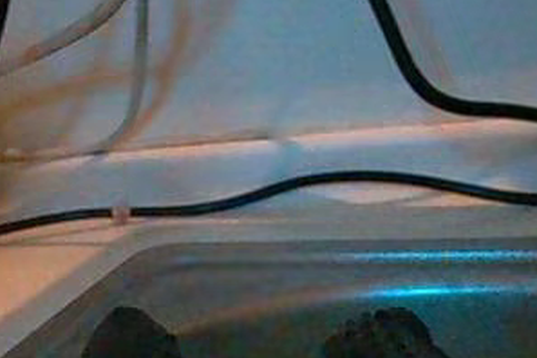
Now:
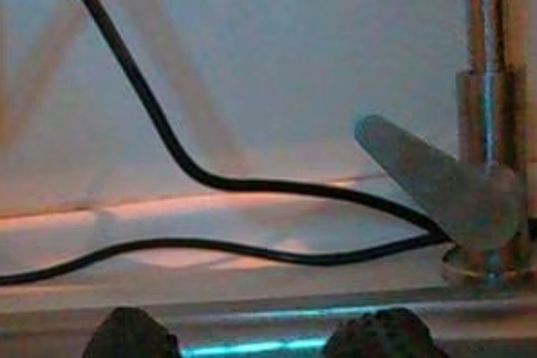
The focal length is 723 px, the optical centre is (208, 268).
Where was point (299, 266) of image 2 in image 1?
[511, 206]
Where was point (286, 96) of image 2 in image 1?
[514, 13]
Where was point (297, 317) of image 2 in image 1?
[529, 259]
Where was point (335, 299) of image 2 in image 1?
out of view
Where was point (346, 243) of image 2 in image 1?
out of view
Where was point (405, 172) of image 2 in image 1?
out of view
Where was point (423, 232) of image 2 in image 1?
out of view
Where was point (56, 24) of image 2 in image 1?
out of view
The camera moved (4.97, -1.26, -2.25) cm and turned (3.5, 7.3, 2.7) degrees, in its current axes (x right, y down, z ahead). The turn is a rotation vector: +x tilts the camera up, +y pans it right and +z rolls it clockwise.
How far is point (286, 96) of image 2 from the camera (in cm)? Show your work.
Same point in image 1: (514, 13)
Lens distortion: small
Without the rotation = (514, 13) rotated by (-3.5, -7.3, -2.7) degrees = (395, 60)
Disparity in x = 395 - 286 = 109 px
Pixels from centre = 395 - 208 = 187 px
Depth = (focal length * move right - pixels from centre * move ahead) / disparity = (723 * 4.97 - 187 * (-2.25)) / 109 = (3593.31 - (-420.75)) / 109 = 4014.06 / 109 = 36.8 cm
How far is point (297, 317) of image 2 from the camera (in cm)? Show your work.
Same point in image 1: (529, 259)
Lens distortion: small
Without the rotation = (529, 259) rotated by (-3.5, -7.3, -2.7) degrees = (425, 290)
Disparity in x = 425 - 297 = 128 px
Pixels from centre = 425 - 208 = 217 px
Depth = (focal length * move right - pixels from centre * move ahead) / disparity = (723 * 4.97 - 217 * (-2.25)) / 128 = (3593.31 - (-488.25)) / 128 = 4081.56 / 128 = 31.9 cm
